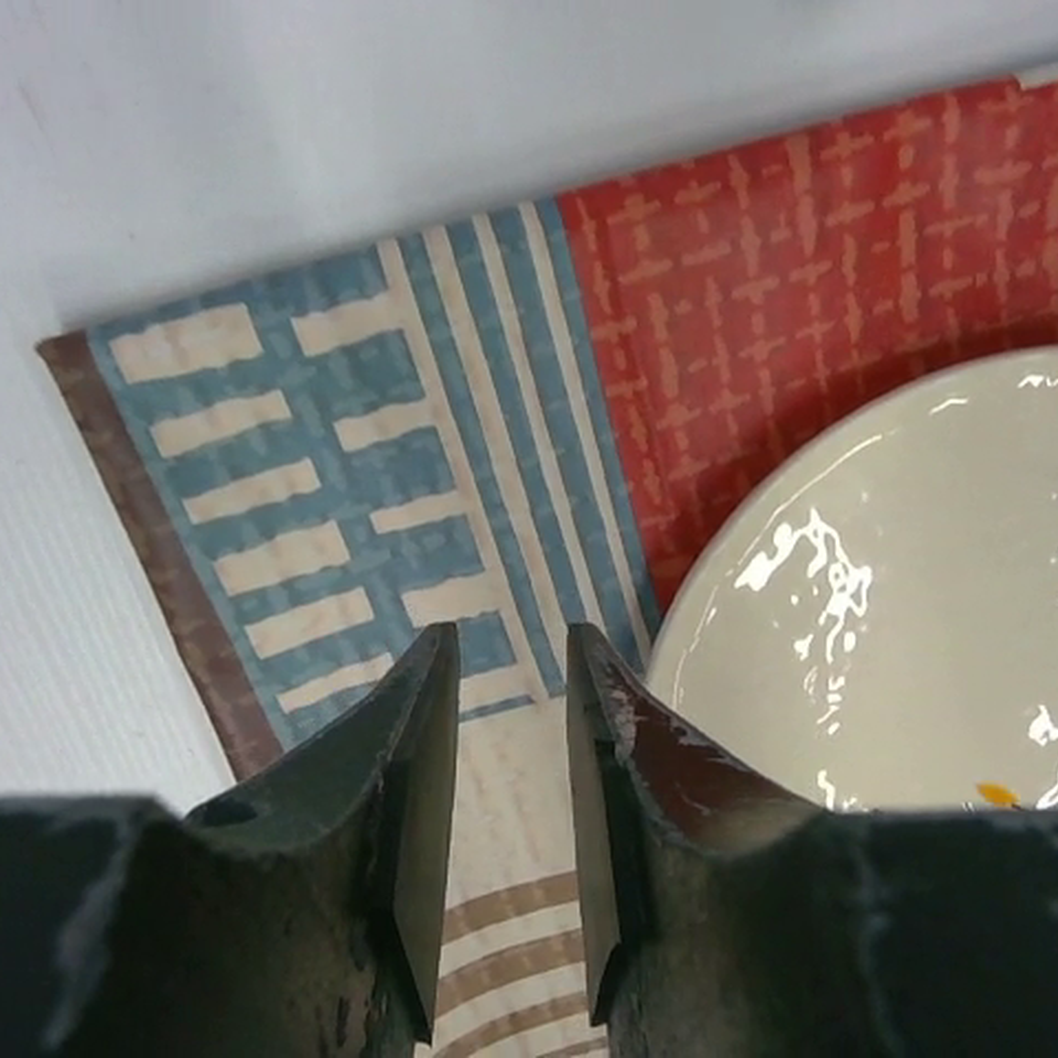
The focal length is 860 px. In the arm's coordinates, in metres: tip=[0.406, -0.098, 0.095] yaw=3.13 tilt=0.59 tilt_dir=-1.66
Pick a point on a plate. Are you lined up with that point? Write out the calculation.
Plate: pixel (953, 611)
Going straight down, the gripper lands at: (496, 518)
Error right in the image ≈ 0.122 m
Error up in the image ≈ -0.028 m
Image right, in the arm's axes = (cos(yaw), sin(yaw)) = (cos(3.13), sin(3.13)) = (-1.000, 0.012)
Image up, in the arm's axes = (-sin(yaw), cos(yaw)) = (-0.012, -1.000)
Move = error right × image right + error up × image up = 0.122 × (-1.000, 0.012) + (-0.028) × (-0.012, -1.000) = (-0.122, 0.029) m
Goal = tip + move = (0.406, -0.098) + (-0.122, 0.029) = (0.284, -0.069) m
Length of the move = √((-0.122)² + 0.029²) = 0.125 m
Lined up (within 0.02 m)? 0.125 ≥ 0.02, so no
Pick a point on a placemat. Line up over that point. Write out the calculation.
Placemat: pixel (492, 424)
Going straight down, the gripper lands at: (496, 518)
Error right in the image ≈ -0.001 m
Error up in the image ≈ 0.025 m
Image right, in the arm's axes = (cos(yaw), sin(yaw)) = (cos(3.13), sin(3.13)) = (-1.000, 0.012)
Image up, in the arm's axes = (-sin(yaw), cos(yaw)) = (-0.012, -1.000)
Move = error right × image right + error up × image up = -0.001 × (-1.000, 0.012) + 0.025 × (-0.012, -1.000) = (0.001, -0.025) m
Goal = tip + move = (0.406, -0.098) + (0.001, -0.025) = (0.407, -0.123) m
Length of the move = √(0.001² + (-0.025)²) = 0.025 m
Already lined up (within 0.02 m)? 0.025 ≥ 0.02, so no
